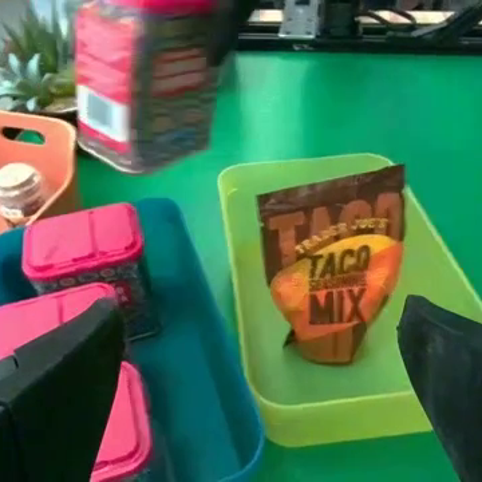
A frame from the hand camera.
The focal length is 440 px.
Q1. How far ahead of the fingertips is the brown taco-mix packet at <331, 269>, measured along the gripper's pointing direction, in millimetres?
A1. 113 millimetres

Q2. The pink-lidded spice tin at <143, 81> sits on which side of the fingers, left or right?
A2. left

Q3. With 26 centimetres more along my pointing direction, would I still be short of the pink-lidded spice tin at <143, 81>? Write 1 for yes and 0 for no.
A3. 0

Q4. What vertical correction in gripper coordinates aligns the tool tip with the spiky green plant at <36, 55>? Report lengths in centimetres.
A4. up 8.4 centimetres

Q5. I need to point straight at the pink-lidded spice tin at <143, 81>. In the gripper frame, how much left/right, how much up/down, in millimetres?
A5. left 44 millimetres; up 58 millimetres

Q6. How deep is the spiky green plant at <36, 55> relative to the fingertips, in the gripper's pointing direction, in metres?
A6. 0.333 metres

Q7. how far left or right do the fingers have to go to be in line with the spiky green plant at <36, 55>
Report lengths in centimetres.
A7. left 18.0 centimetres

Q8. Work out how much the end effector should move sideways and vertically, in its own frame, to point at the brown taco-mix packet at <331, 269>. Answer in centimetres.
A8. right 4.7 centimetres; down 3.4 centimetres

